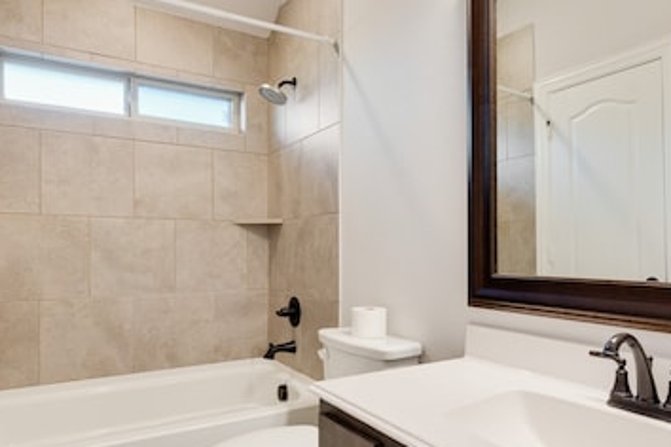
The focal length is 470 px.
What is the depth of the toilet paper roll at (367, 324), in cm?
173.4
